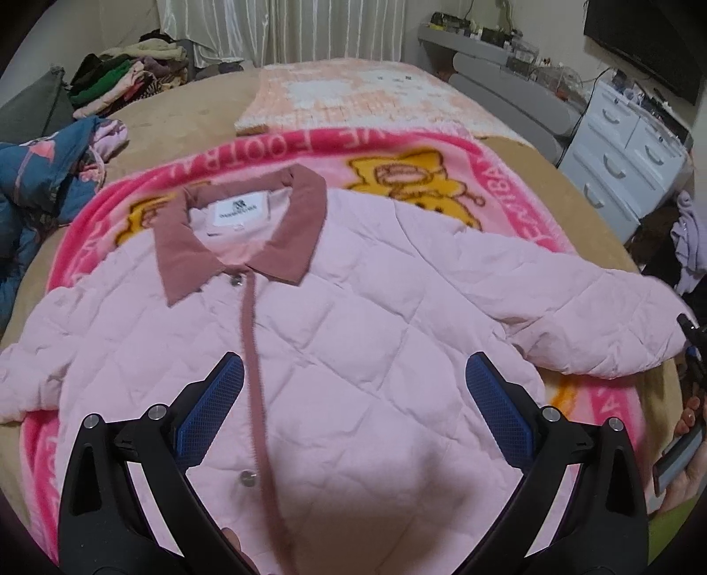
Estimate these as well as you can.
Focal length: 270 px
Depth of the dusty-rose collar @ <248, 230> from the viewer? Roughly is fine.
About 31 centimeters.

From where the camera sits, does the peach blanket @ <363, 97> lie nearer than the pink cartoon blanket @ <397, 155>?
No

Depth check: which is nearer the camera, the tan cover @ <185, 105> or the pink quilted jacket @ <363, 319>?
Pretty sure it's the pink quilted jacket.

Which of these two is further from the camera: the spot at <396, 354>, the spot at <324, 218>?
The spot at <324, 218>, I'd say.

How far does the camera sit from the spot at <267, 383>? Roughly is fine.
Approximately 21 centimeters.

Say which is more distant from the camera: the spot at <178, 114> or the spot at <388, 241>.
Farther: the spot at <178, 114>

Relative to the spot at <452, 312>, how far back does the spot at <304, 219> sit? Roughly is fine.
Approximately 6 centimeters.

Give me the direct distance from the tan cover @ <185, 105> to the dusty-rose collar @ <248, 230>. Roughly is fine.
Just about 90 centimeters.

